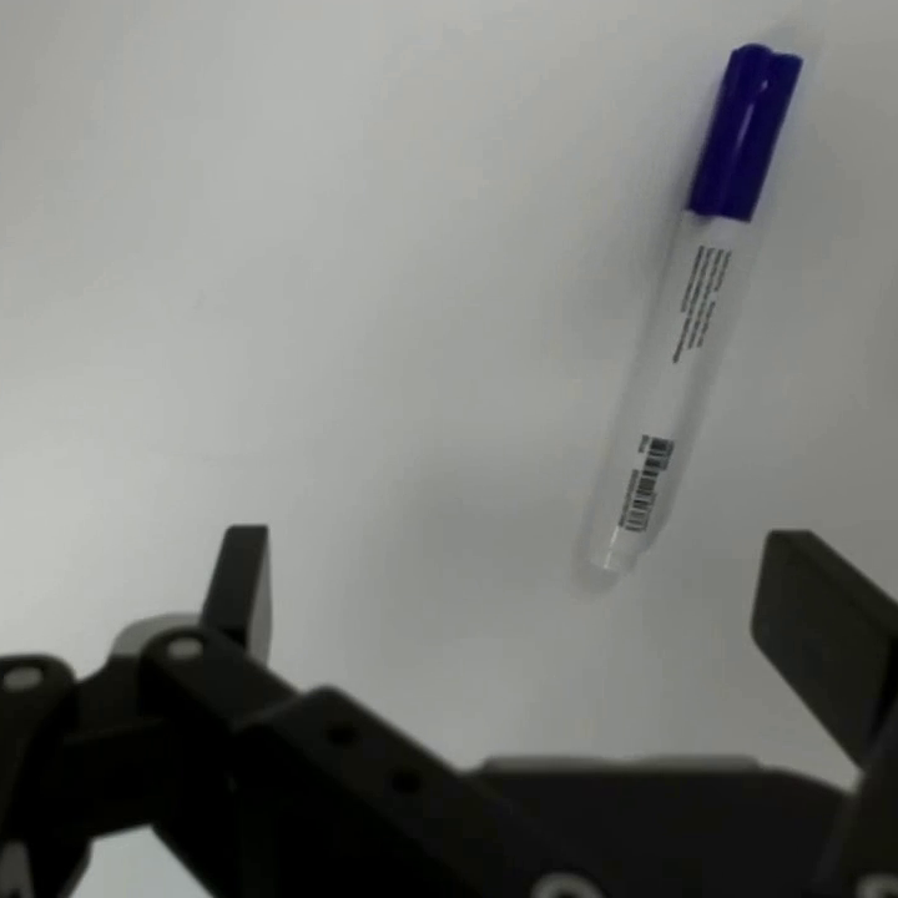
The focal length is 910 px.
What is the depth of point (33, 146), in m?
0.26
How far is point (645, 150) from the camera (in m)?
0.23
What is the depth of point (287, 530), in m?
0.27
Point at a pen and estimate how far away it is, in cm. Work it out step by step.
Location: (677, 353)
Edge pixels: (609, 573), (774, 51)
Apparent span = √((774 - 609)² + (573 - 51)²) = 547 px
True span ≈ 13.3 cm
Distance from the camera = focal length · true span / apparent span = 910 · 13.3 / 547 = 22.1 cm
